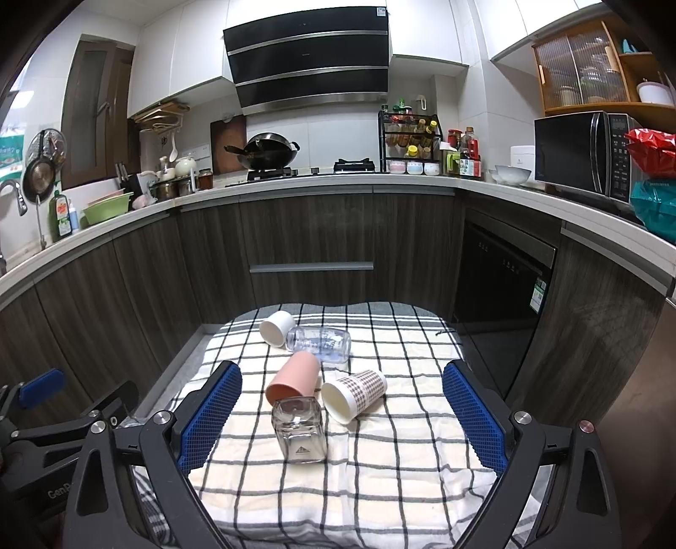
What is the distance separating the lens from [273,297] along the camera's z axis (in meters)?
1.282

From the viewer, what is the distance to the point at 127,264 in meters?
0.794

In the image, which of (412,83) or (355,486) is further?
(412,83)

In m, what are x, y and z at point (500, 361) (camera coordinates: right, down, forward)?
(0.532, 0.236, 0.735)

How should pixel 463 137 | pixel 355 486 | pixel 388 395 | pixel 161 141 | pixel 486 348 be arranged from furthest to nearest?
pixel 161 141
pixel 463 137
pixel 486 348
pixel 388 395
pixel 355 486

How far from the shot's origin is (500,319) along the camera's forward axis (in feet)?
2.465

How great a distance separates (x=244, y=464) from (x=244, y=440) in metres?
0.046

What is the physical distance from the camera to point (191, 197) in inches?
41.08

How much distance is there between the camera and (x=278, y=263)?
1.201m

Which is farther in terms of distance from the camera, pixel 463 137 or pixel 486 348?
pixel 463 137

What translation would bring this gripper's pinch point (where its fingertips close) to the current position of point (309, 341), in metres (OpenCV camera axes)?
(-0.064, 0.065, 0.382)

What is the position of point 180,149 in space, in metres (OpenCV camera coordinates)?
(-1.155, -1.009, 1.407)

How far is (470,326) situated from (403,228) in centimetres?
51.6

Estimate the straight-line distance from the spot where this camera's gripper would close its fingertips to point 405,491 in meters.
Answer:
0.278

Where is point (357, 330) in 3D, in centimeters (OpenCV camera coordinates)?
(3.7, 9.6, 61.8)

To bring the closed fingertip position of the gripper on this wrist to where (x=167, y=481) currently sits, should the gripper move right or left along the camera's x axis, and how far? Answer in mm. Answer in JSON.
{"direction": "left", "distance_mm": 48}

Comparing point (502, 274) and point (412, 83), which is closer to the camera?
point (502, 274)

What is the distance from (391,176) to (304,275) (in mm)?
596

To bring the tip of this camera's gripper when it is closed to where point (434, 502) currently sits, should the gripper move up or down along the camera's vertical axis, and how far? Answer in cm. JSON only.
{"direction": "down", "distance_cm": 23.8}

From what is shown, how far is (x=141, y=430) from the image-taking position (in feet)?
0.192

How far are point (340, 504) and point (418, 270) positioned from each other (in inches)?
41.58

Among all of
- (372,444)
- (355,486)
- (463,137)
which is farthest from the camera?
(463,137)

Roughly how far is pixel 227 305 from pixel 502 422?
1425 mm

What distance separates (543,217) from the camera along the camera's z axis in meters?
0.485

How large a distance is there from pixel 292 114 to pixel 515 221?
1.426 metres

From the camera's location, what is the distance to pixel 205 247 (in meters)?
1.176

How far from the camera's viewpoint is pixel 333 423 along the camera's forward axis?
380 millimetres
